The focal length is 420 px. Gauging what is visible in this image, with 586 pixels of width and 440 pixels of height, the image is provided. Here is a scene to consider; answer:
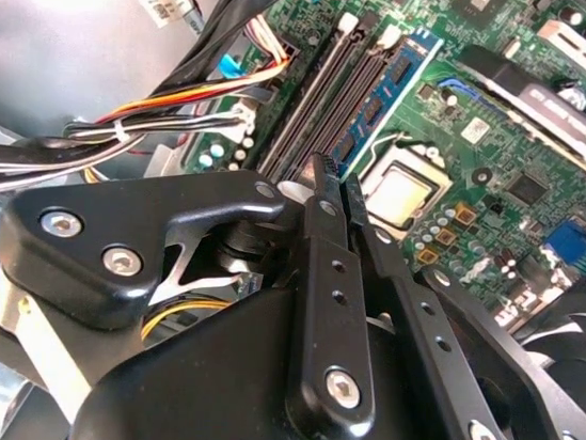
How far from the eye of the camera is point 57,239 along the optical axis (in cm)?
7.2

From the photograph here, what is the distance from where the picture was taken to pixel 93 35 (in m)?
0.237

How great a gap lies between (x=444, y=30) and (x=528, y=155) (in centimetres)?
9.2

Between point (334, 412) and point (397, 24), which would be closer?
point (334, 412)

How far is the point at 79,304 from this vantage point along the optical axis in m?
0.071

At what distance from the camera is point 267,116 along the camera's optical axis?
0.240 metres

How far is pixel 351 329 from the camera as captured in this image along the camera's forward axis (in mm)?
80

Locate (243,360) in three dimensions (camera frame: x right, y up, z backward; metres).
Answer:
(-0.008, -0.024, -0.071)

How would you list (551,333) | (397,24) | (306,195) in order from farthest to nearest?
1. (551,333)
2. (397,24)
3. (306,195)

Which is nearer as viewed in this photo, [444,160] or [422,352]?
[422,352]

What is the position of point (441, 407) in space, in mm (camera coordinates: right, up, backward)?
(25, -32, -71)

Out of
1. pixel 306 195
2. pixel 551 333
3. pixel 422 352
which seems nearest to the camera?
pixel 422 352

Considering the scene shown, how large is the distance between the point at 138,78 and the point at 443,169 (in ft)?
0.620

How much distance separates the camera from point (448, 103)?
0.728 feet

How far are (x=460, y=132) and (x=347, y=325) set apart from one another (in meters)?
0.196

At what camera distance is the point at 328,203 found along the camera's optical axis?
131 millimetres

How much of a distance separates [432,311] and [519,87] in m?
0.109

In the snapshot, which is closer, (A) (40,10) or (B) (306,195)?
(B) (306,195)

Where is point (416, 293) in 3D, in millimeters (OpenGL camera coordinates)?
(29, -17, -100)

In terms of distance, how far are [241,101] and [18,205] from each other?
0.521 feet

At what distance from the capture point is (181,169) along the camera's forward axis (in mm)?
267

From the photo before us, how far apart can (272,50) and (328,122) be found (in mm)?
60

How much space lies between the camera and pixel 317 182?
14.7 centimetres
